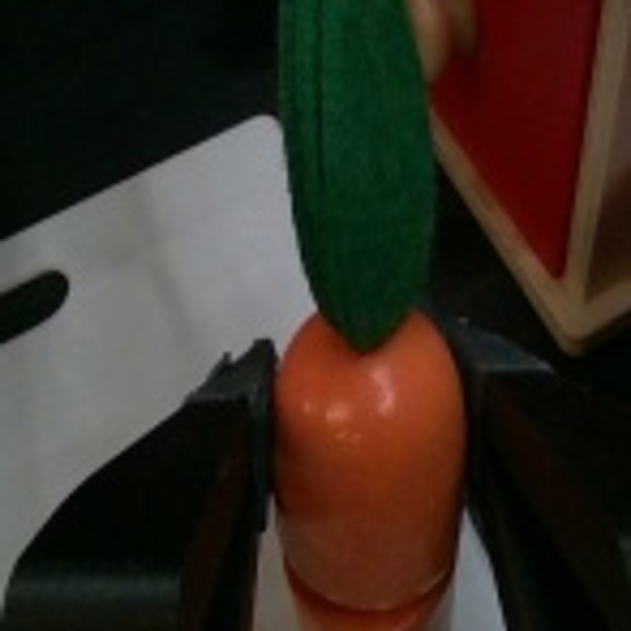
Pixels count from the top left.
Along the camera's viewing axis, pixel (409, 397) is 11.1 centimeters out.
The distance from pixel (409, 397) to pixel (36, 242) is 21.0 centimeters.
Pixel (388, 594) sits 12.3 centimeters from the camera.
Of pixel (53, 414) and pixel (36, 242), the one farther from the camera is pixel (36, 242).
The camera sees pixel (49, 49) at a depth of 35.6 centimeters.
